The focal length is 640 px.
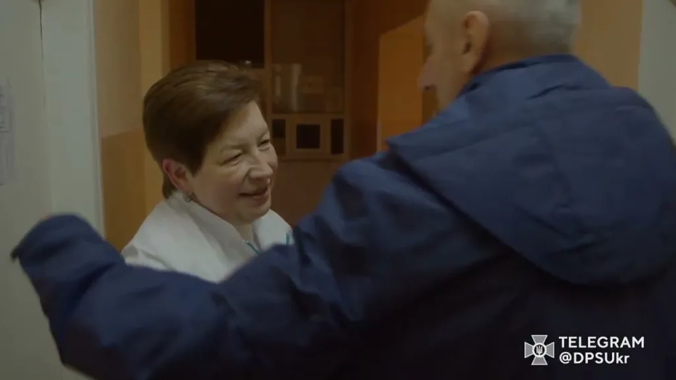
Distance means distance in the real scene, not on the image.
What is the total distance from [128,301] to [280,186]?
10.6ft

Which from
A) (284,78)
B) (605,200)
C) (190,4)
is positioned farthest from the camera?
(284,78)

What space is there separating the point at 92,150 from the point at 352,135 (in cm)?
254

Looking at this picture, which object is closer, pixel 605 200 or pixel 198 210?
pixel 605 200

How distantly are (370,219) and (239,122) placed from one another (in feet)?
1.89

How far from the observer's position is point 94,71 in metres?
1.34

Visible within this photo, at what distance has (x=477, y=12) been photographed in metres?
0.62

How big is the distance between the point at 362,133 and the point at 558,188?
311 centimetres

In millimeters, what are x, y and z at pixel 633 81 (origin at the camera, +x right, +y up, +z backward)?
(640, 235, -1394)

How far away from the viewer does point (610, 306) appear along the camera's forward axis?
1.86ft

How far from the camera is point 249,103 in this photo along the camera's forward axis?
3.53ft

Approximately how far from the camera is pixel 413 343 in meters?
0.57

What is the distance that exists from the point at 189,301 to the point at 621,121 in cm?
41

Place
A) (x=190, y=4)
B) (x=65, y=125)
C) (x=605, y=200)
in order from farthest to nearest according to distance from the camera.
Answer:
(x=190, y=4) → (x=65, y=125) → (x=605, y=200)

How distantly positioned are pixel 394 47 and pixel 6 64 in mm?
2252

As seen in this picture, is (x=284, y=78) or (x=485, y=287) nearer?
(x=485, y=287)

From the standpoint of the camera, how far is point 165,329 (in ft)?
1.76

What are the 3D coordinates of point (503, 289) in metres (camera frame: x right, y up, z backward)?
(0.14, -0.09, -0.55)

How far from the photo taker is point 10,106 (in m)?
1.12

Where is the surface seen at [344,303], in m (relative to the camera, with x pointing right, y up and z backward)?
(0.01, -0.09, -0.54)

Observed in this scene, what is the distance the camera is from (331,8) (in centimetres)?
372

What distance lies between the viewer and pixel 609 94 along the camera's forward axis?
579 mm
